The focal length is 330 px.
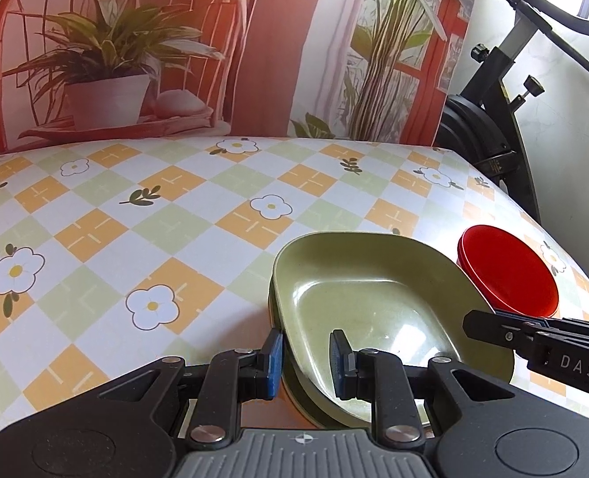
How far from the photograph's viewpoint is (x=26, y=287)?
21.0cm

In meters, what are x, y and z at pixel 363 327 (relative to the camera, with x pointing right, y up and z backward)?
(0.044, -0.057, -0.205)

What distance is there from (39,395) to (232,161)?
13.42 inches

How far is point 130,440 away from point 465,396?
3.00 inches

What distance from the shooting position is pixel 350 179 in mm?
431

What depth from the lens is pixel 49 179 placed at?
319 millimetres

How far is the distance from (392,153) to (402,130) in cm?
24.4

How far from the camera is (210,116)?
558 mm

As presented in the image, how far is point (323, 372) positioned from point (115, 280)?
0.597ft

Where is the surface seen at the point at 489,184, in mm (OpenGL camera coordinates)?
(367, 109, -543)

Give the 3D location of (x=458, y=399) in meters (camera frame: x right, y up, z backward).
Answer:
(0.039, -0.038, -0.065)

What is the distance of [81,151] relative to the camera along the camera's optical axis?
1.245 ft

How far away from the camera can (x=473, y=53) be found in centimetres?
69.6

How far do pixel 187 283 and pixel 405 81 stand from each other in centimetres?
64.3

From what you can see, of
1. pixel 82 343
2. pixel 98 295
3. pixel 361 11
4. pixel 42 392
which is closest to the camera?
pixel 42 392

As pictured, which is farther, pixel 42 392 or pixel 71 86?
pixel 71 86

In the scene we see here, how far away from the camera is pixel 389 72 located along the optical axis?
62.5 centimetres

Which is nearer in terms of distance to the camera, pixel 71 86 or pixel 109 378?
pixel 109 378

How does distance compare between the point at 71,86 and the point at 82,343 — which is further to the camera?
the point at 71,86

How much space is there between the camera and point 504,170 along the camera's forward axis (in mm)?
706

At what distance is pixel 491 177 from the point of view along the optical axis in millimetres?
732

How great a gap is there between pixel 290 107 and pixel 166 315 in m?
0.499

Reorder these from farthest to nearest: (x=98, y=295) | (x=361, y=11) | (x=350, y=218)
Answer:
1. (x=361, y=11)
2. (x=350, y=218)
3. (x=98, y=295)
